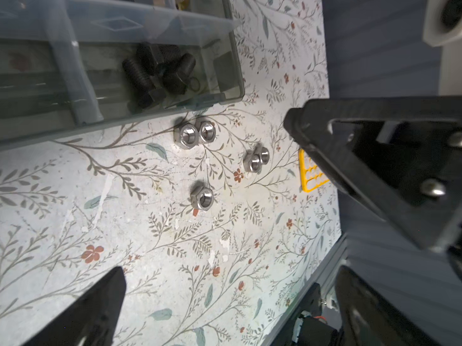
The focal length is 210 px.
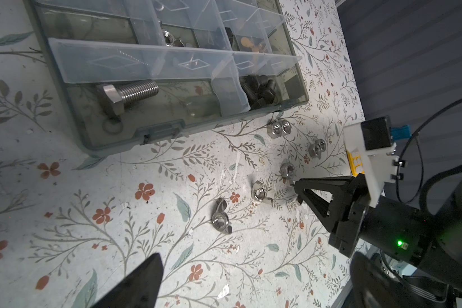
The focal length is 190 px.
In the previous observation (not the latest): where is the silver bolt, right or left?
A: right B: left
A
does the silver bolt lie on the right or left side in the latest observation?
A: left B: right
A
